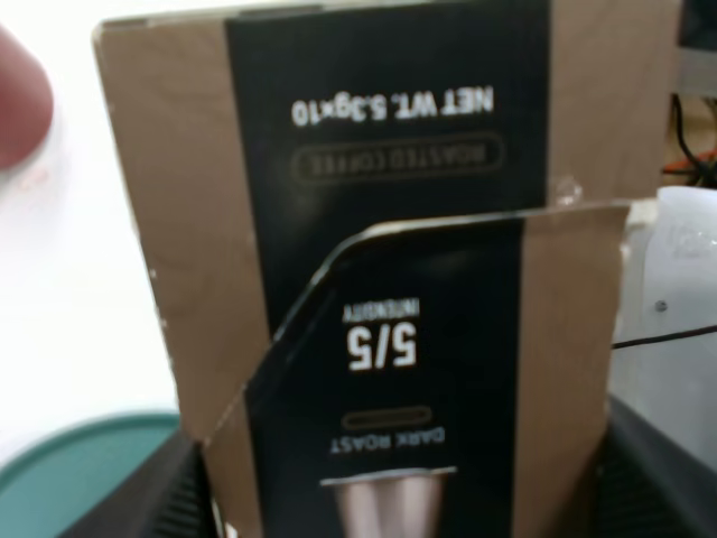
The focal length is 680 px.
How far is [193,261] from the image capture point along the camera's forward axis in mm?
80

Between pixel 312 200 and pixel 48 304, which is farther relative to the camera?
pixel 48 304

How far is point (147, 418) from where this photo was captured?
324 millimetres

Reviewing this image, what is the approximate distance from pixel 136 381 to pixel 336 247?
0.272 m

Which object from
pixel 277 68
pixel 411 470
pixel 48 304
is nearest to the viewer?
pixel 277 68

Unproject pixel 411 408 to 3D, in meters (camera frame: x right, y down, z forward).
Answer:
(0.007, 0.019, 0.090)

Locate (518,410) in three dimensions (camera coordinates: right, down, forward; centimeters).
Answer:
(2.2, 1.9, 9.1)

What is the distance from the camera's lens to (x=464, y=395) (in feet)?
0.295

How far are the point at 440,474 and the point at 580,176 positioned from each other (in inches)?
1.74

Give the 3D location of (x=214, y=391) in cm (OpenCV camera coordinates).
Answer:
(-1.8, 1.6, 8.7)

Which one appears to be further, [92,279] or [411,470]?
[92,279]

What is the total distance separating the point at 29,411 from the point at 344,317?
0.944ft

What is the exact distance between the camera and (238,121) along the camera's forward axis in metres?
0.075

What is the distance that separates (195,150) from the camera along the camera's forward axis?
75 millimetres

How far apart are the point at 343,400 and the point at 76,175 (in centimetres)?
28.5

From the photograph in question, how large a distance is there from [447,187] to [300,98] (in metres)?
0.020

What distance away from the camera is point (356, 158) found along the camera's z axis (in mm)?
77

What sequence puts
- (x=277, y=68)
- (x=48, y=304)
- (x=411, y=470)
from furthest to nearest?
(x=48, y=304) → (x=411, y=470) → (x=277, y=68)

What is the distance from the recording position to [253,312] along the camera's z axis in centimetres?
8.3

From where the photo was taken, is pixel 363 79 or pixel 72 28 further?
pixel 72 28

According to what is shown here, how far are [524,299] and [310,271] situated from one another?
27 millimetres

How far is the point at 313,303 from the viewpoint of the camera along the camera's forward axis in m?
0.083

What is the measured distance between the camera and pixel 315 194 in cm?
7.8
